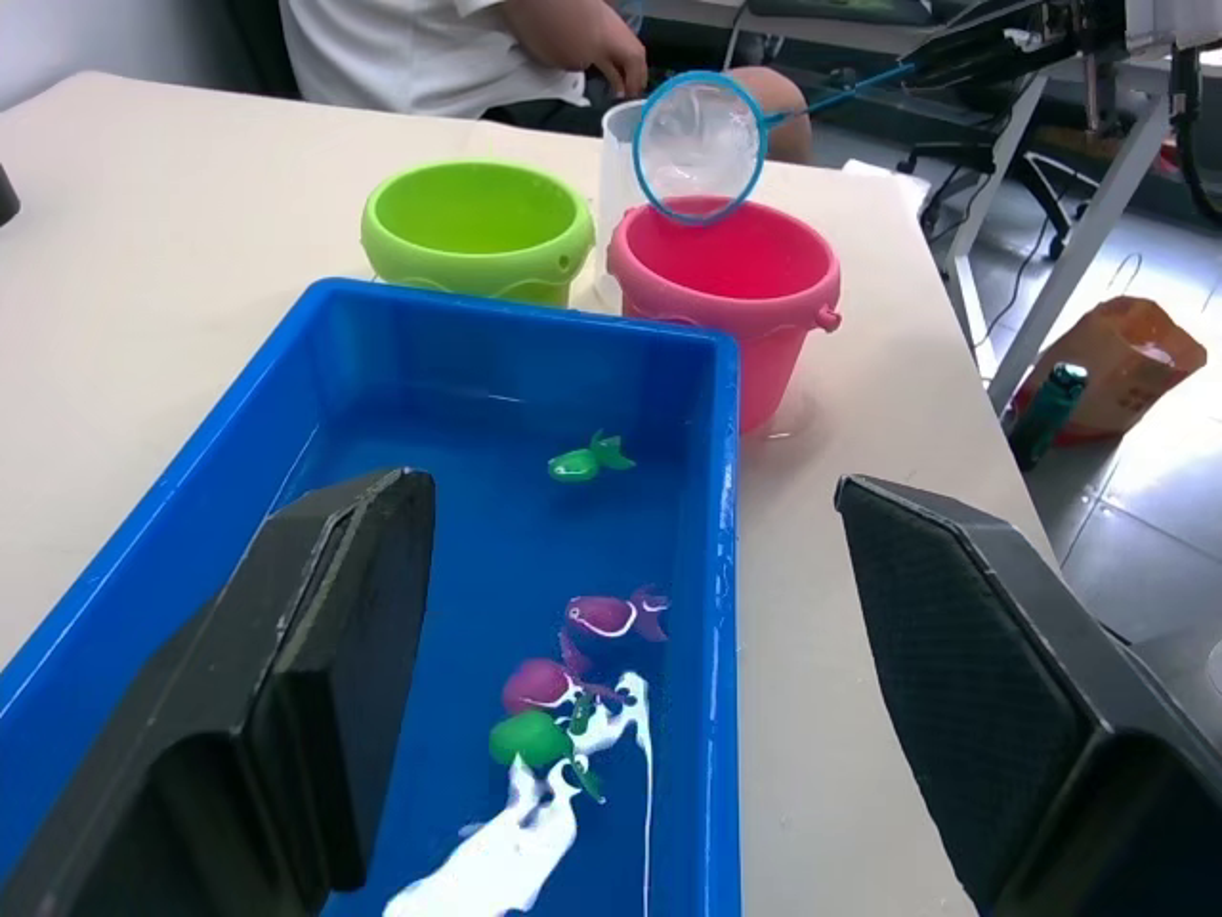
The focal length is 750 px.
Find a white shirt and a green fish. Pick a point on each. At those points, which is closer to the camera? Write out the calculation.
White shirt: pixel (392, 56), depth ≈ 108.6 cm
Green fish: pixel (579, 467), depth ≈ 34.3 cm
Depths: 34.3 < 108.6
Answer: green fish
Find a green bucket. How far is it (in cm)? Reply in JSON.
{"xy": [499, 230], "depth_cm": 41.5}
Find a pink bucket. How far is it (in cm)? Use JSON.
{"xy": [753, 276], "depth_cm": 40.3}
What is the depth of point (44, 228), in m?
0.498
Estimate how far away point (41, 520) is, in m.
0.317
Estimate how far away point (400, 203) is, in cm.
38.4
